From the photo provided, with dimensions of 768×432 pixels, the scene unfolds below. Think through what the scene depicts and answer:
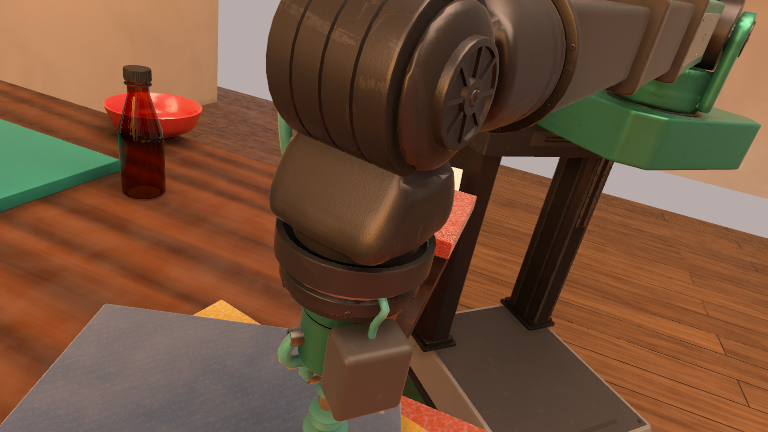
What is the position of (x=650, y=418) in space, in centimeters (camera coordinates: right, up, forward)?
(83.0, -63.1, 148.1)

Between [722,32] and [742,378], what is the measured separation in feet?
5.080

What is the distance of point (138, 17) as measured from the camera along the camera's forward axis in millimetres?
2795

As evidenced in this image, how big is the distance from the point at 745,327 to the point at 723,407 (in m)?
0.664

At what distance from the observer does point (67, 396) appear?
0.301 meters

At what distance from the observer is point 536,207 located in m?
2.882

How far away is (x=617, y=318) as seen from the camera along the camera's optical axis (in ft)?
6.401

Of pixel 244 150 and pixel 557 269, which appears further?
pixel 244 150

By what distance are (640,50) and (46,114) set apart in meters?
0.894

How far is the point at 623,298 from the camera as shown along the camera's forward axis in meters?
2.102

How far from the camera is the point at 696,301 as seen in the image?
7.184ft

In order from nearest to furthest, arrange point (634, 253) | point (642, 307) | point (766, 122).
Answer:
1. point (642, 307)
2. point (634, 253)
3. point (766, 122)

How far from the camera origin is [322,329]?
20.9cm

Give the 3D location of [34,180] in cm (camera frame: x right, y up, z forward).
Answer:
(-41.9, 4.3, 57.1)

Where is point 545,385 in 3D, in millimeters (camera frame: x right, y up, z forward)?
(398, -418, 1172)

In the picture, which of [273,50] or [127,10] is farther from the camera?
[127,10]

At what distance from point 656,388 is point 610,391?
566mm

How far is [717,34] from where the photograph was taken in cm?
74.0

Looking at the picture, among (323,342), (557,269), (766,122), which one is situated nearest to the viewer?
(323,342)

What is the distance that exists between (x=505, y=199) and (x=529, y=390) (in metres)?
1.881

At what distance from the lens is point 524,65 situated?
0.630 ft

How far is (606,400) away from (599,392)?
0.025 metres

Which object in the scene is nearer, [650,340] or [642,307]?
[650,340]
